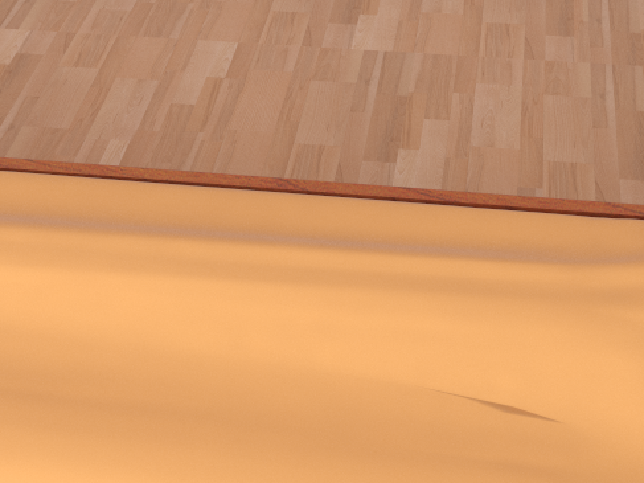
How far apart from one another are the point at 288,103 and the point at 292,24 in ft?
0.78

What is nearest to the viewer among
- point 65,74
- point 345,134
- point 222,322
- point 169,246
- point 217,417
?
point 217,417

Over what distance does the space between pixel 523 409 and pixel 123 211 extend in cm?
45

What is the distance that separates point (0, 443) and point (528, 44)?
1.28 metres

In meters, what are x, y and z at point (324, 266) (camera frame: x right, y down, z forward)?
(0.00, 0.02, 1.06)

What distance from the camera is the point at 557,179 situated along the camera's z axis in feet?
5.49

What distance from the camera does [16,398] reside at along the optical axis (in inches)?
37.5

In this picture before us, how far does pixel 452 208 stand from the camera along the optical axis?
1162mm

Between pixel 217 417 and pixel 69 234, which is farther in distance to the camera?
pixel 69 234

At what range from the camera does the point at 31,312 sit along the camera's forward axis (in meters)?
1.04

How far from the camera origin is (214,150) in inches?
68.8

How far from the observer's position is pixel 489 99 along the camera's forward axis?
1.82 m

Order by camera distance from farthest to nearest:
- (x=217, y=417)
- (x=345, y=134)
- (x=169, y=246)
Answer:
(x=345, y=134)
(x=169, y=246)
(x=217, y=417)

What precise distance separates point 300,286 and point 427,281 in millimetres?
113

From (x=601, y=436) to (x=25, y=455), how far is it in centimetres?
45

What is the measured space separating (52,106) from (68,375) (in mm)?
944

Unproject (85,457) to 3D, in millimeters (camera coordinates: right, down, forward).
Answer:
(-180, 164, 896)

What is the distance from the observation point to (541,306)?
39.9 inches

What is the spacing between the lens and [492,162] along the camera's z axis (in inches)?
67.2

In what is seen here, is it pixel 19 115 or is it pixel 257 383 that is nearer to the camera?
pixel 257 383

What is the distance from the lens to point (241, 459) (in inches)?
35.2

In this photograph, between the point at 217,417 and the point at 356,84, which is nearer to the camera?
the point at 217,417

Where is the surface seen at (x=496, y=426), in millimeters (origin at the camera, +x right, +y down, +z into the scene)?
(138, 146, 933)
